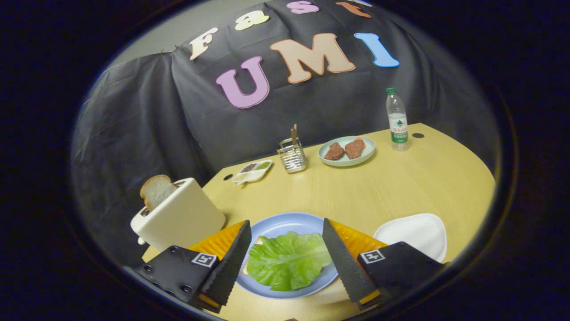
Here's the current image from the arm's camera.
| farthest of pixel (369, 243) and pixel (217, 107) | pixel (217, 107) |
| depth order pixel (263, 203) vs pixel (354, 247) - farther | pixel (263, 203) |
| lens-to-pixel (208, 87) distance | 66.4 centimetres |
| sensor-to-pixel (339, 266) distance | 8.0 centimetres |
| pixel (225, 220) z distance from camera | 36.5 centimetres |
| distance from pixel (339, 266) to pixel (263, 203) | 33.8 centimetres |
